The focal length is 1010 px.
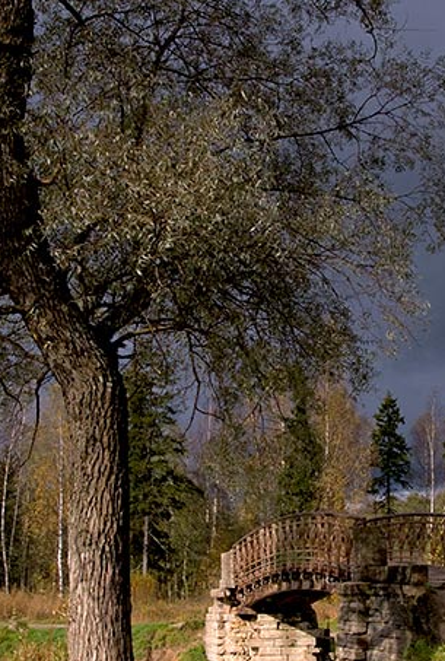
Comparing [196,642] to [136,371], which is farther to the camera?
[196,642]

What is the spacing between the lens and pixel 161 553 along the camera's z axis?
37765 mm

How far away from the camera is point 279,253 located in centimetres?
880

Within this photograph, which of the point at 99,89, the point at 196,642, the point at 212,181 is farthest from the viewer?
the point at 196,642

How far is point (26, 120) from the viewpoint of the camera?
889cm

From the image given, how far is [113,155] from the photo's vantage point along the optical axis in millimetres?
8201

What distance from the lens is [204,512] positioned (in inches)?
1435

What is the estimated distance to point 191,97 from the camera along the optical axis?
32.6 feet

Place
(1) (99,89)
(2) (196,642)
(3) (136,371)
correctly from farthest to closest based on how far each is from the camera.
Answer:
(2) (196,642)
(3) (136,371)
(1) (99,89)

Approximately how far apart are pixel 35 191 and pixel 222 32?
3077 mm

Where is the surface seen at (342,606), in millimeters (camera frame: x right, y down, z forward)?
(2059, 4754, 17227)

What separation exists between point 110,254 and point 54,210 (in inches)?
59.3

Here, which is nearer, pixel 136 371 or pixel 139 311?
pixel 139 311

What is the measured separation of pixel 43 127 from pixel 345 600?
435 inches

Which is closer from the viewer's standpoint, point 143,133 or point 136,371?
point 143,133

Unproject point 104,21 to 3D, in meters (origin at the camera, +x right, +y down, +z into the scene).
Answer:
(-1.22, -3.21, 10.64)

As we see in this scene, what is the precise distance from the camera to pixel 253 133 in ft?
29.9

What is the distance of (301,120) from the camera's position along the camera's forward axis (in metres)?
10.9

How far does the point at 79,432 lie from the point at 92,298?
149 centimetres

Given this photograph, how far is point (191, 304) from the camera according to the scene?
9.94m

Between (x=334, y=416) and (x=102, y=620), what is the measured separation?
25.4m

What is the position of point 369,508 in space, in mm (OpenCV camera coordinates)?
(5712, 6908, 38784)

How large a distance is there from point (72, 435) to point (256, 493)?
2.99 meters
